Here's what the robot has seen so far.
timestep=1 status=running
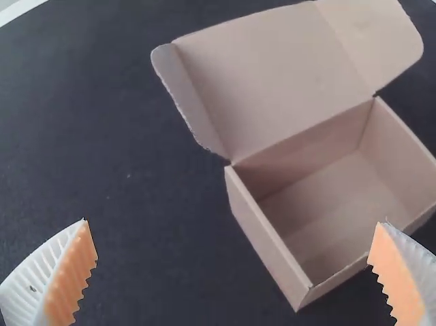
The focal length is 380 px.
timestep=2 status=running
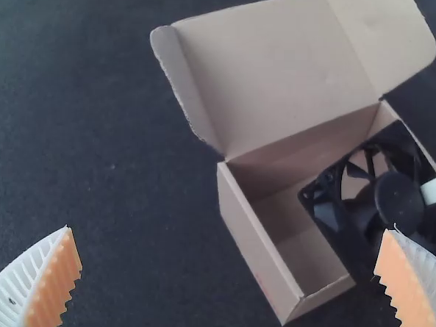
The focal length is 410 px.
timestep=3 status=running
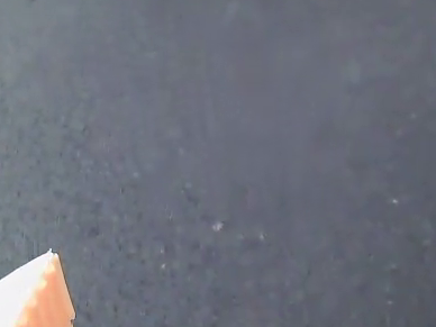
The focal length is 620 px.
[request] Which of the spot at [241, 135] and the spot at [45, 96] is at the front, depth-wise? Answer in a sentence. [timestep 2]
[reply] Comparing how far the spot at [241, 135] and the spot at [45, 96] are from the camera, the nearer is the spot at [241, 135].
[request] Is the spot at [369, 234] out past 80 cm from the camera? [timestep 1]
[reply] no
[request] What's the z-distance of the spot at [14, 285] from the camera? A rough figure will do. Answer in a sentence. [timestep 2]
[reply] Looking through the camera, the spot at [14, 285] is about 9 cm away.
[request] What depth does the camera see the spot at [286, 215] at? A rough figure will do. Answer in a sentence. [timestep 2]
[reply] The spot at [286, 215] appears at a camera distance of 39 cm.
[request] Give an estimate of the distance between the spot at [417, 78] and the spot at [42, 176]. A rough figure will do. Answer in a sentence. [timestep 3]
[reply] distance from the spot at [417, 78] to the spot at [42, 176] is roughly 23 cm
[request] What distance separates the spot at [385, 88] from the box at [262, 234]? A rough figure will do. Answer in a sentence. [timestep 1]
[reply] Measured point to point, the spot at [385, 88] and the box at [262, 234] are 31 cm apart.
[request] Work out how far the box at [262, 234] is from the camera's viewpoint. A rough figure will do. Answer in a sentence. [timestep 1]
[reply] The box at [262, 234] lies at roughly 30 cm from the camera.
